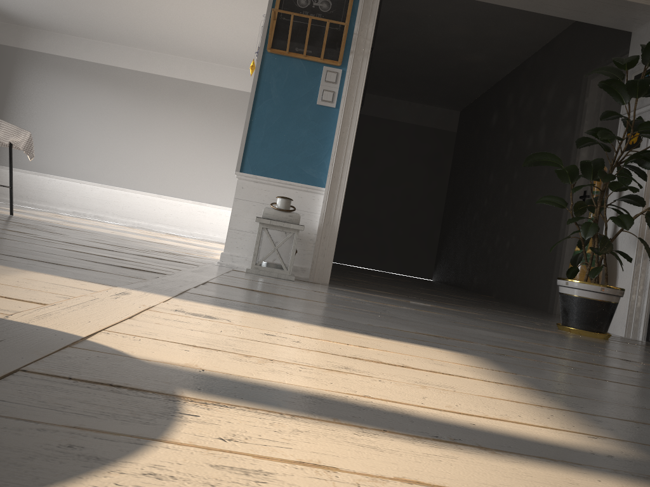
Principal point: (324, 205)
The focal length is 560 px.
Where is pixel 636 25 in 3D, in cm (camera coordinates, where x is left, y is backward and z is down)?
(-228, -411, -132)

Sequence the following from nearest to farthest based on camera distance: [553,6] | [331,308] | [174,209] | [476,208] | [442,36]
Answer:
1. [331,308]
2. [553,6]
3. [442,36]
4. [476,208]
5. [174,209]

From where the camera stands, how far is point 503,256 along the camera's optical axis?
660 centimetres

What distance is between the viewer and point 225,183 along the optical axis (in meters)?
9.57

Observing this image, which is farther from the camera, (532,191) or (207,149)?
(207,149)

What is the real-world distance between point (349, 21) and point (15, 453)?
352cm

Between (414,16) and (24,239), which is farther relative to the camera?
(414,16)

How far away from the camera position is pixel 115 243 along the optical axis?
3755 millimetres

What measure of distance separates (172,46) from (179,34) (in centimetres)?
71

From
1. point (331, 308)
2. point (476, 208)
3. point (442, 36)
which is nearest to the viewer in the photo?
point (331, 308)

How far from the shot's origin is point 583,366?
5.77 feet

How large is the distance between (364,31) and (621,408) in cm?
295

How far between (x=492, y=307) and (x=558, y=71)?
308 cm

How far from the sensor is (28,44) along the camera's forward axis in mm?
9534

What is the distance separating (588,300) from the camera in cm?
310

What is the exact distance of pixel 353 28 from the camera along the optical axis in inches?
146

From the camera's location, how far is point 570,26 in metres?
5.92

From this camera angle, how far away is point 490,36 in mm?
6576

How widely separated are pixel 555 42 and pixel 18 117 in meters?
8.37

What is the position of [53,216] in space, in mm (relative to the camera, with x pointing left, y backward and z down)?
(3351, -6918, 140)

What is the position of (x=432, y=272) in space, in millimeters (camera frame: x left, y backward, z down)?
(-1853, -9670, 1158)

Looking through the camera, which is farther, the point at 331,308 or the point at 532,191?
the point at 532,191

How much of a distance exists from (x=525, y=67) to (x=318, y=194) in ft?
15.0
